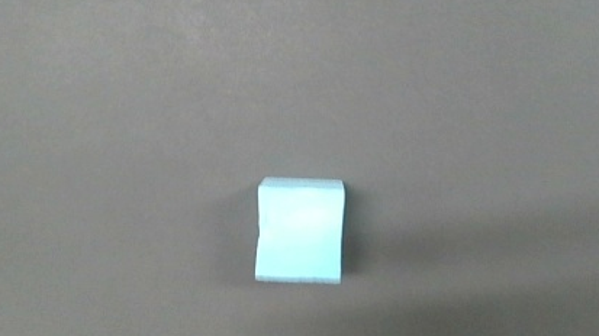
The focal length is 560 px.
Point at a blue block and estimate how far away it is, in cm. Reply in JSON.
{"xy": [299, 249], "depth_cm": 36.4}
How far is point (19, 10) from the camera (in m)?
0.401
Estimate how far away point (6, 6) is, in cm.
40.0
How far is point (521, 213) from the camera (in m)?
0.418
